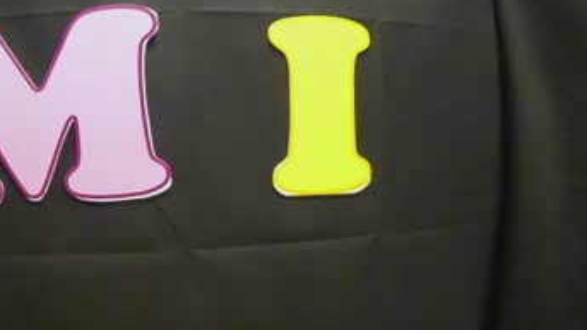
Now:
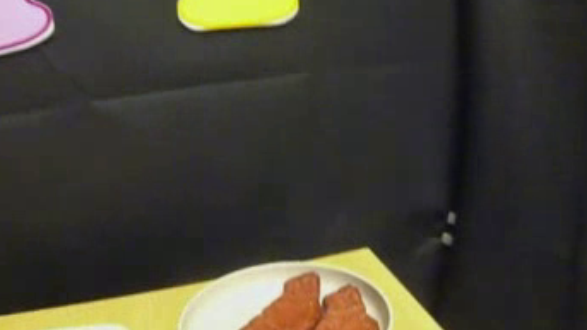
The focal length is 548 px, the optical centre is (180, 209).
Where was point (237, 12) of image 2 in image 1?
[320, 182]
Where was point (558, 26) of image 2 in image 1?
[584, 191]
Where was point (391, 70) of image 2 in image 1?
[441, 230]
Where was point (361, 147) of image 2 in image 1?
[411, 295]
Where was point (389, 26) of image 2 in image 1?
[443, 192]
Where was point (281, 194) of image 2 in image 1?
out of view
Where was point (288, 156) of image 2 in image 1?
[350, 301]
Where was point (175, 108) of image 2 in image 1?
[263, 257]
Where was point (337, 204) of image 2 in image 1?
out of view
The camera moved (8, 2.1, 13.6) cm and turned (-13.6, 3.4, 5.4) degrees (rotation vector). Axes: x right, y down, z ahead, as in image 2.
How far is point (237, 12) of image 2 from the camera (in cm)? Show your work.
Match in image 1: (320, 182)
Lens distortion: too large to triangulate
Depth ≈ 64.0 cm
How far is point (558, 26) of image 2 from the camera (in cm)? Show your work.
Match in image 1: (584, 191)
Lens distortion: too large to triangulate
Depth ≈ 57.9 cm
